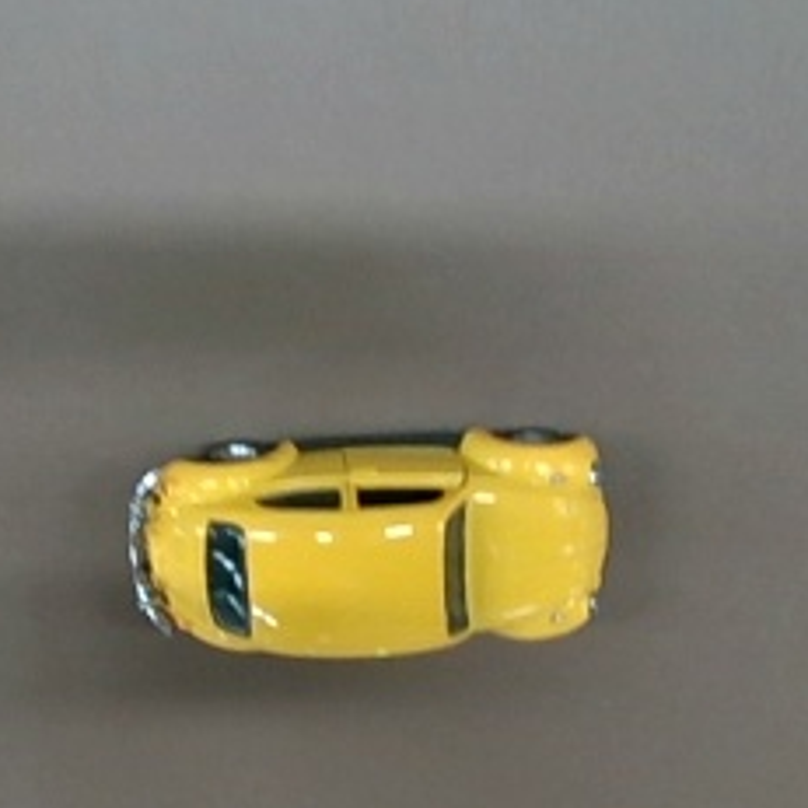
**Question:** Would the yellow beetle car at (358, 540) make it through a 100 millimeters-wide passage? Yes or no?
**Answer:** yes

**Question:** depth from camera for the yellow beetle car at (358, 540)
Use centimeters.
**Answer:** approx. 29.0 centimeters

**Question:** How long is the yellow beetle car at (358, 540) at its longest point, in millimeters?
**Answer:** approx. 109 millimeters

